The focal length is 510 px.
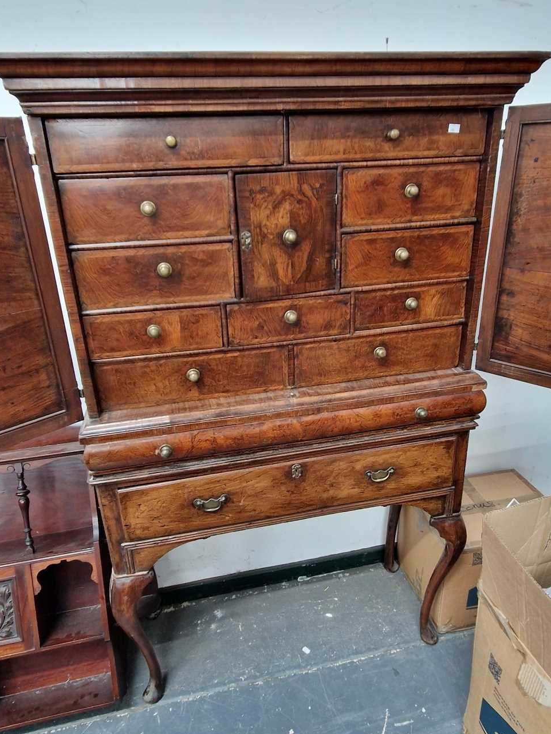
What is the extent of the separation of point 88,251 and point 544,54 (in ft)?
3.96

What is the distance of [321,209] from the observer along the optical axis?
1339mm

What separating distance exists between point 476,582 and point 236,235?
1603mm

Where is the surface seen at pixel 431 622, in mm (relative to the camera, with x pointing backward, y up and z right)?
(-2071, -1050, 642)

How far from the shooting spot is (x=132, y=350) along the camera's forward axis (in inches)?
53.0

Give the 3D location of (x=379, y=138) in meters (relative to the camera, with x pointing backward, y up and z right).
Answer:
(-1.32, 0.59, 0.27)

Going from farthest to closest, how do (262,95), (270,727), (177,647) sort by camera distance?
(177,647) → (270,727) → (262,95)

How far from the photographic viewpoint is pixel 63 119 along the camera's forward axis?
1144 millimetres

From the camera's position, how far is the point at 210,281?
1338mm

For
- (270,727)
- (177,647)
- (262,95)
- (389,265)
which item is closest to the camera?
(262,95)

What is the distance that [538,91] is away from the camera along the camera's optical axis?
1931 mm

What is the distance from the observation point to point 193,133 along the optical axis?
3.98 ft

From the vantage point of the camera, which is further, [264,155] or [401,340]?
[401,340]

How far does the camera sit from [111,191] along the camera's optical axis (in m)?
1.21

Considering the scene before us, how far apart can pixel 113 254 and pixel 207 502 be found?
0.73 metres

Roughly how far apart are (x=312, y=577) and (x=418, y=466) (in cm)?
105

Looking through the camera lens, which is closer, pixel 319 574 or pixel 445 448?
pixel 445 448

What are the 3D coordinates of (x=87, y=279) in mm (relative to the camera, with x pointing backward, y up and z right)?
(-1262, 218, -469)

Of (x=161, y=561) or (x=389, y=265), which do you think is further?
(x=161, y=561)

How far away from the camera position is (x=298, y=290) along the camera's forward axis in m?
1.40

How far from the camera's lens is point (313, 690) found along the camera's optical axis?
184 cm

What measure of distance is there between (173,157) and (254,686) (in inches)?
71.3

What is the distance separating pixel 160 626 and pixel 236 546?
450 mm
